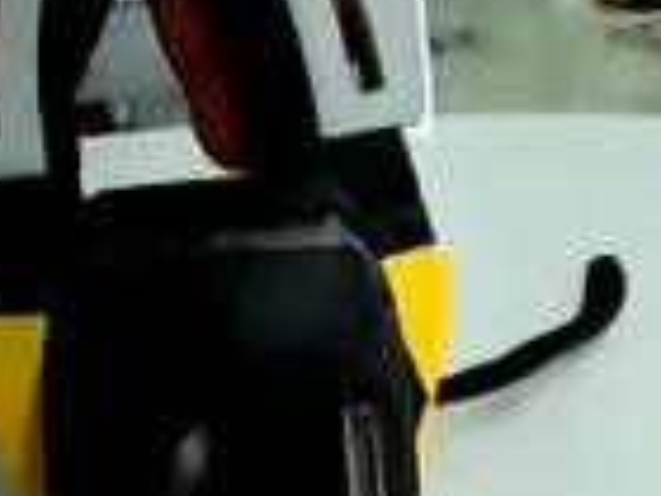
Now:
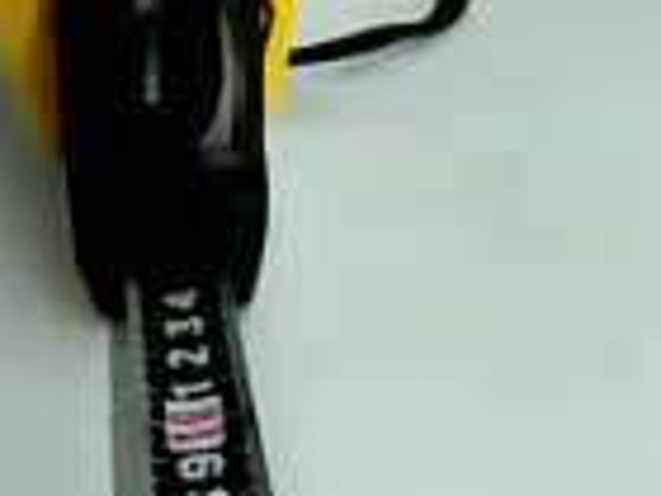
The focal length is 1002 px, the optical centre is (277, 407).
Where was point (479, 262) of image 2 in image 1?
out of view
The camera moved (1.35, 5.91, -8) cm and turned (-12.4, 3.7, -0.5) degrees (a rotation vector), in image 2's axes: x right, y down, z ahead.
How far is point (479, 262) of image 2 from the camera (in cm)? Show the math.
In image 1: out of view, so can't triangulate
Estimated depth: about 24.8 cm
